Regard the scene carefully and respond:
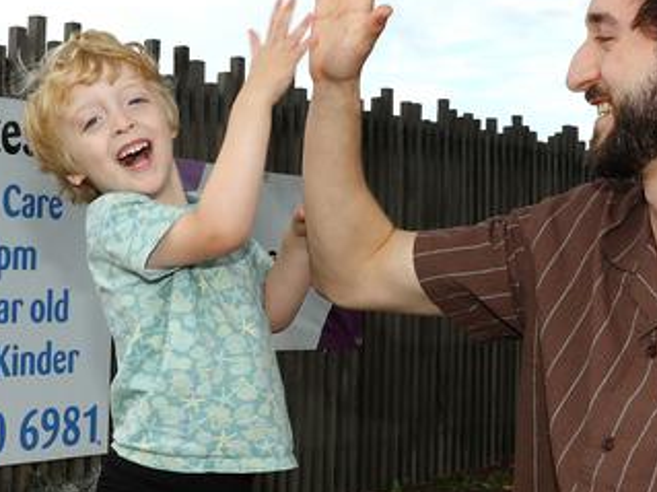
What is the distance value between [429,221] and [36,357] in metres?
4.10

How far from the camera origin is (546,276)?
284 cm

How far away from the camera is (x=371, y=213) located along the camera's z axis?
3045mm

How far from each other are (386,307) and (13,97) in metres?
4.00

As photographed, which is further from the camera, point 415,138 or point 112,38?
point 415,138

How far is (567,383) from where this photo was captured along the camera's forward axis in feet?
8.78

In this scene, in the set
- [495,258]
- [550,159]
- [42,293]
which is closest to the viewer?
[495,258]

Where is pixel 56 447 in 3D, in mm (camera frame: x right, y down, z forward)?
(-1352, 1004, 6807)

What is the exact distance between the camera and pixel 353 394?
9.13m

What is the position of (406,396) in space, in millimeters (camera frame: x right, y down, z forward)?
(551, 1061, 9796)

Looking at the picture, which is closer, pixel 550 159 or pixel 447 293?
pixel 447 293

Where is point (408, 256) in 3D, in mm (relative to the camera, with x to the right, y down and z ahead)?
(175, 23, 3053)

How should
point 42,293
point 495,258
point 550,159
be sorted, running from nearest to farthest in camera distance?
point 495,258
point 42,293
point 550,159

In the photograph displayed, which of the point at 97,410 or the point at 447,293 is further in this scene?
the point at 97,410

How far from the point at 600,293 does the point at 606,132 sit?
12.1 inches

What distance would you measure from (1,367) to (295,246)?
3.47 m

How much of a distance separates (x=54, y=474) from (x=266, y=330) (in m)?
3.92

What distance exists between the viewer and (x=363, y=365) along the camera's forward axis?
9.26 meters

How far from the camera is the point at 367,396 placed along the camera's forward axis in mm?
9303

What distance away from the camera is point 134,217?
10.2ft

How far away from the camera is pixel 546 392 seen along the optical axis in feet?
8.97

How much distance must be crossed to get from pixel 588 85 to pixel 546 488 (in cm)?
80

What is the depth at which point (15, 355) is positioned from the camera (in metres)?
6.53
